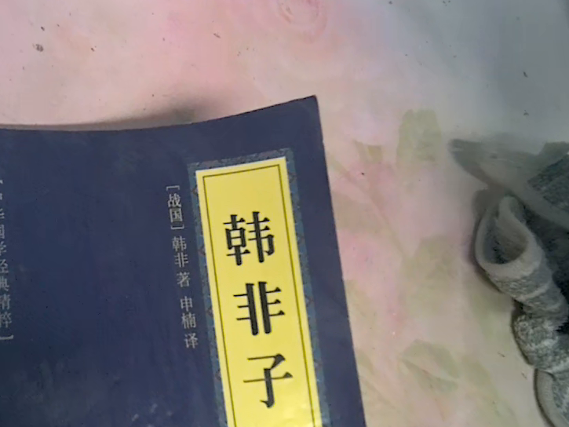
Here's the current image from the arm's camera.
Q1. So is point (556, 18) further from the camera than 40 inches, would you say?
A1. No

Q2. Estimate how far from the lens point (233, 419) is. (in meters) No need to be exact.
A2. 0.16 meters

